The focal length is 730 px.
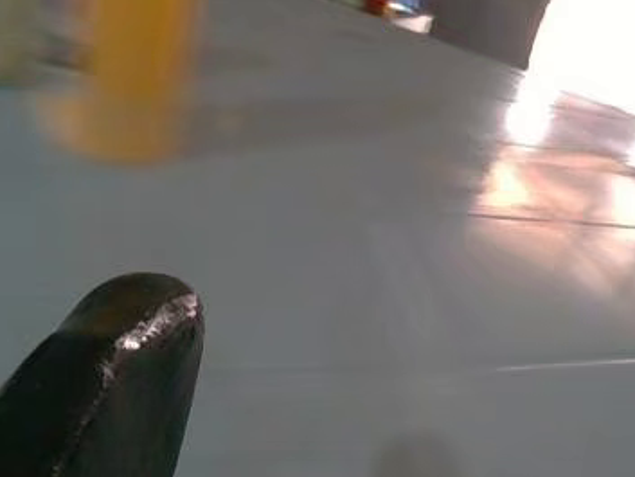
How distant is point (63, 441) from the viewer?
0.07 meters

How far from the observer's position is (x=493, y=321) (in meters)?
0.28

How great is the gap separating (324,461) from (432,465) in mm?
31

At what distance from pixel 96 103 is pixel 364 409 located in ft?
0.63

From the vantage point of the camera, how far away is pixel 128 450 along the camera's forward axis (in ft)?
0.26

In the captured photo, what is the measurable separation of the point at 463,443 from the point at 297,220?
5.33 inches

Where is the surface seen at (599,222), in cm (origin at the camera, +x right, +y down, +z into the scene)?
(17.0, -1.0, 42.6)

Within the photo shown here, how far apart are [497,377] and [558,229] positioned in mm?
178

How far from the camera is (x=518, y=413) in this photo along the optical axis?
228 mm

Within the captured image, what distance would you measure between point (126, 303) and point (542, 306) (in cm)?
24.3

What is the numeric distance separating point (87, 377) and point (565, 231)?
1.192 ft

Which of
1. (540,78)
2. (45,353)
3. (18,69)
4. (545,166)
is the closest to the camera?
(45,353)

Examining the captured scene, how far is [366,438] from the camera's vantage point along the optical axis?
0.659 ft

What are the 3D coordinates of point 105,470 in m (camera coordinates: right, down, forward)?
(-0.020, 0.022, 0.071)

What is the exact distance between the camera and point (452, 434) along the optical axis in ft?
0.69

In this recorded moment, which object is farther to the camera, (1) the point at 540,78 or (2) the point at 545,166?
(1) the point at 540,78

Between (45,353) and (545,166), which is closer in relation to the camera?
(45,353)

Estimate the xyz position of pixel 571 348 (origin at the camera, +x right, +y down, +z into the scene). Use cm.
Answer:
(9.9, 4.3, 27.4)

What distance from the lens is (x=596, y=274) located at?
35.2cm

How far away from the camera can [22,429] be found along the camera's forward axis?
66 mm

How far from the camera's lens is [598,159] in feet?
1.82

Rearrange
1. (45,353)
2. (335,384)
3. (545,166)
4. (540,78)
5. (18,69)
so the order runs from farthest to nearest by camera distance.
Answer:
(540,78) > (545,166) > (18,69) > (335,384) > (45,353)
